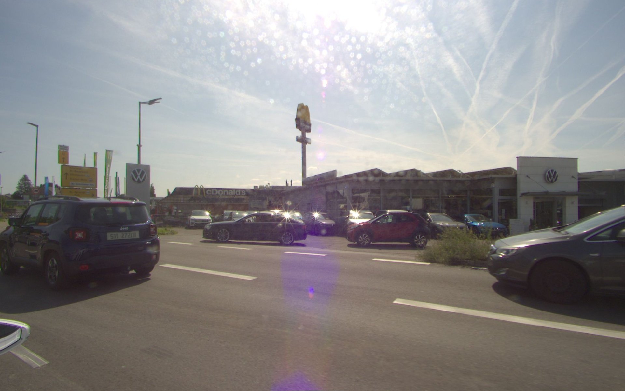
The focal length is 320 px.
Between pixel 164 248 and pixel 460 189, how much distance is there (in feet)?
73.6

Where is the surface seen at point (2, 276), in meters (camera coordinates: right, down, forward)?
(-6.58, 1.52, 6.77)

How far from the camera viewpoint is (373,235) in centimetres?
1401

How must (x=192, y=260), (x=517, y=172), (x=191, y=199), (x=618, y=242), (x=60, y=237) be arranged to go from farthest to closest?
1. (x=191, y=199)
2. (x=517, y=172)
3. (x=192, y=260)
4. (x=60, y=237)
5. (x=618, y=242)

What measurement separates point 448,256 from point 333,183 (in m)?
17.3

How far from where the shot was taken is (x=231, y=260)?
28.3ft

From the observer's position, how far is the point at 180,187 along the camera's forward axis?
37840mm

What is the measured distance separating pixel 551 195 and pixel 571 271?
18.1 metres

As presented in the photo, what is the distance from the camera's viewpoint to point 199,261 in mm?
8514

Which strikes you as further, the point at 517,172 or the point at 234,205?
the point at 234,205

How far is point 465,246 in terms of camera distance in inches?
302

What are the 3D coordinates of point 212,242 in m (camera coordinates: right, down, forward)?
(-4.18, 1.64, 13.33)

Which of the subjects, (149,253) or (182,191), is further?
(182,191)

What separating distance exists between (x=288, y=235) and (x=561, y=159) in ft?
62.8

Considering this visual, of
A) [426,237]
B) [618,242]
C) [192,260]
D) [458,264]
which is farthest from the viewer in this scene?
[426,237]

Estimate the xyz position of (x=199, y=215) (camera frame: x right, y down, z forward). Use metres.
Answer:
(-9.62, 1.19, 27.18)

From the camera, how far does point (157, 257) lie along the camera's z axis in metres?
6.30

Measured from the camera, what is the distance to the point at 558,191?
21.0 m

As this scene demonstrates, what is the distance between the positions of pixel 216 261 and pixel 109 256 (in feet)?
10.5

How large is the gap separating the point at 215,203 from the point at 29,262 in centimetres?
3402

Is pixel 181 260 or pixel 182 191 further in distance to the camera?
pixel 182 191

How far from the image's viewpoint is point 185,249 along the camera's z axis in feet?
36.0

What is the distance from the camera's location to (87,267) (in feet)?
17.3
